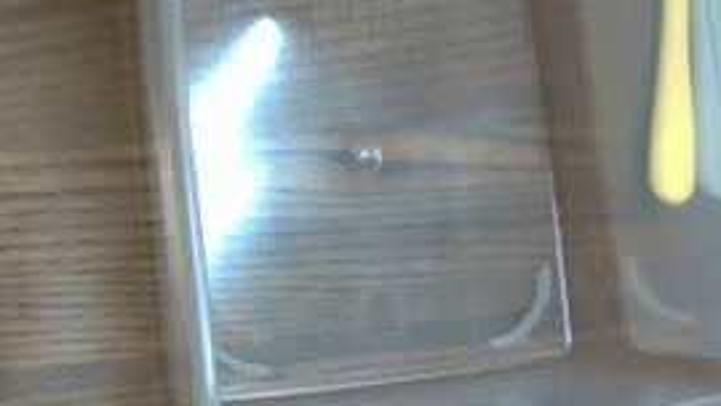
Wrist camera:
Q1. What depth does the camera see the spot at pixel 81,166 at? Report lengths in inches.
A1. 11.4 inches, roughly.

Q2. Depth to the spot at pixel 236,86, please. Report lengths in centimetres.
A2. Around 31.4 centimetres.

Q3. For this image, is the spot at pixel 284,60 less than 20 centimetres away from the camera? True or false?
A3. false

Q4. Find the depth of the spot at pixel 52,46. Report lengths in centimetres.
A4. Somewhere near 29.0 centimetres.

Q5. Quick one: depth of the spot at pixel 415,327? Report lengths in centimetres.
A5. 32.9 centimetres.

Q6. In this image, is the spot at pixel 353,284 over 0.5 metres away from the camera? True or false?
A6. false

